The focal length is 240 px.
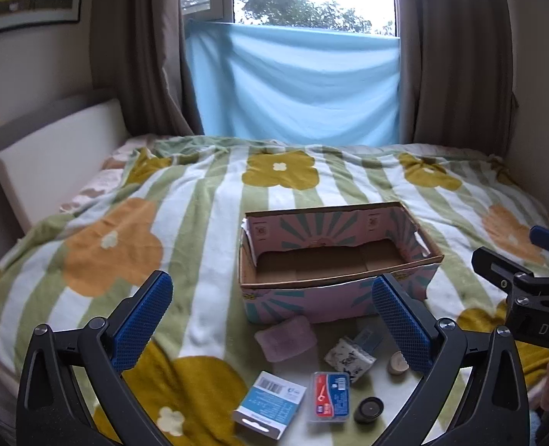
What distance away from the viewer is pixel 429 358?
0.183 feet

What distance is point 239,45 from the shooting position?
776 millimetres

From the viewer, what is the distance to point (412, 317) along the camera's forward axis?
0.239 feet

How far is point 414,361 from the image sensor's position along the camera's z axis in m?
0.062
